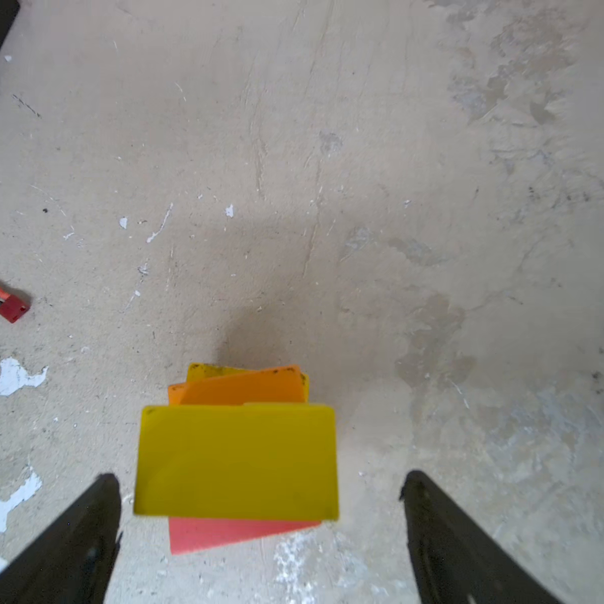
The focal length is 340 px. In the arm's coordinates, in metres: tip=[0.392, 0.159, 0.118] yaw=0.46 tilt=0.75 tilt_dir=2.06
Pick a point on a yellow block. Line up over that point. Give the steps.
Yellow block: pixel (245, 462)
Going straight down, the gripper lands at: (256, 494)
Error right in the picture ≈ -0.003 m
Error up in the picture ≈ 0.008 m
Picture right, in the arm's axes = (cos(yaw), sin(yaw)) = (cos(0.46), sin(0.46)) = (0.896, 0.444)
Picture up, in the arm's axes = (-sin(yaw), cos(yaw)) = (-0.444, 0.896)
Move = error right · picture right + error up · picture up = -0.003 · (0.896, 0.444) + 0.008 · (-0.444, 0.896) = (-0.006, 0.006) m
New position = tip + move = (0.392, 0.159) + (-0.006, 0.006) = (0.386, 0.165) m
Length of the move = √((-0.006)² + 0.006²) = 0.008 m
Already lined up (within 0.02 m)? 0.008 < 0.02, so yes
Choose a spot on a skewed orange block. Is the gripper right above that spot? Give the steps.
Skewed orange block: pixel (276, 384)
Going straight down, the gripper lands at: (256, 494)
Error right in the picture ≈ 0.007 m
Error up in the picture ≈ 0.031 m
Picture right, in the arm's axes = (cos(yaw), sin(yaw)) = (cos(0.46), sin(0.46)) = (0.896, 0.444)
Picture up, in the arm's axes = (-sin(yaw), cos(yaw)) = (-0.444, 0.896)
Move = error right · picture right + error up · picture up = 0.007 · (0.896, 0.444) + 0.031 · (-0.444, 0.896) = (-0.007, 0.031) m
New position = tip + move = (0.392, 0.159) + (-0.007, 0.031) = (0.385, 0.190) m
Length of the move = √((-0.007)² + 0.031²) = 0.032 m
Lined up (within 0.02 m)? 0.032 ≥ 0.02, so no
